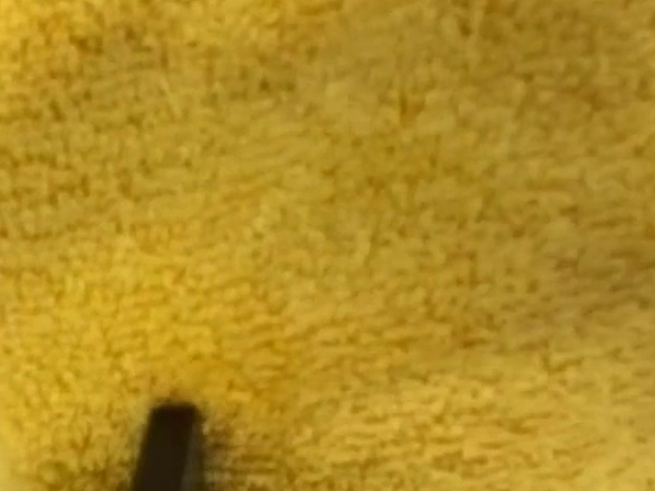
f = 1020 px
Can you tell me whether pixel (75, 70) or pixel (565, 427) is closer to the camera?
Pixel (75, 70).
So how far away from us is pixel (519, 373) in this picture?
15.9 cm.
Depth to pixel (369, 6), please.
14.1 cm.
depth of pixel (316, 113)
14.5 cm.
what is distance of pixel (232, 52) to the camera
14.2 cm.
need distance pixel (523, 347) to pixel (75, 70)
7.8 cm.
